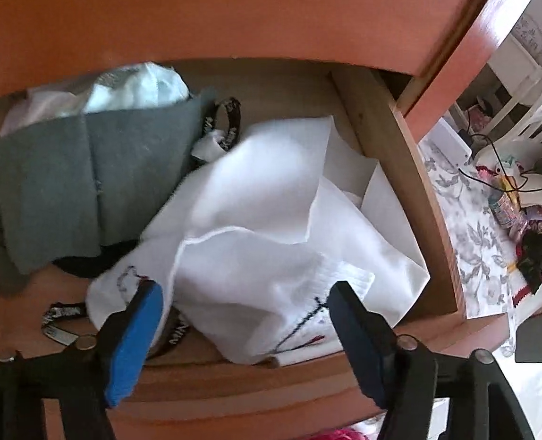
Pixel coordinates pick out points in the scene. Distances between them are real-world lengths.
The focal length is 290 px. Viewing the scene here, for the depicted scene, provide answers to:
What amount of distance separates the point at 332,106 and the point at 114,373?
29.8cm

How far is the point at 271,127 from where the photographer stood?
222 mm

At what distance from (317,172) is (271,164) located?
0.115ft

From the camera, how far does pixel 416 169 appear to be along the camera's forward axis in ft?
0.653

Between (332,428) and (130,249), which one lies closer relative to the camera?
(332,428)

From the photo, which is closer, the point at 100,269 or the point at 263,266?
the point at 263,266

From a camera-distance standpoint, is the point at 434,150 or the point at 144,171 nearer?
the point at 144,171

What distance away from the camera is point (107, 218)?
6.01 inches

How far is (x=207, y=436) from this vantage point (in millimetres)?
87

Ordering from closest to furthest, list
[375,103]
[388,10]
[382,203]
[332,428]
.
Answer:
1. [332,428]
2. [388,10]
3. [382,203]
4. [375,103]

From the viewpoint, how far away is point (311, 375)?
0.410 ft

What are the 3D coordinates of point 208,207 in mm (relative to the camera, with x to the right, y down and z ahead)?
(-38, -8, 173)

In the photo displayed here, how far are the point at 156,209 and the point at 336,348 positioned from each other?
0.448 ft

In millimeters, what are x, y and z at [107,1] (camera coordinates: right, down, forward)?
(-77, -108, 94)

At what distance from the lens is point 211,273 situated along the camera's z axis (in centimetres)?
14.3

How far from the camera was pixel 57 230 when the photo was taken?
128mm

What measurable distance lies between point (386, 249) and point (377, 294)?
0.107ft

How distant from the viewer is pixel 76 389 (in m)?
0.051

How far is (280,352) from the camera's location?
0.458 feet

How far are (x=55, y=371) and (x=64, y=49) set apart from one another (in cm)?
15.8

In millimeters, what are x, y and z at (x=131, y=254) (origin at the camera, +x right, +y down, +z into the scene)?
(-82, 21, 158)

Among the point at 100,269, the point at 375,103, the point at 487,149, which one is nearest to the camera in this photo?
the point at 100,269

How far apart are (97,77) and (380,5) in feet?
0.584
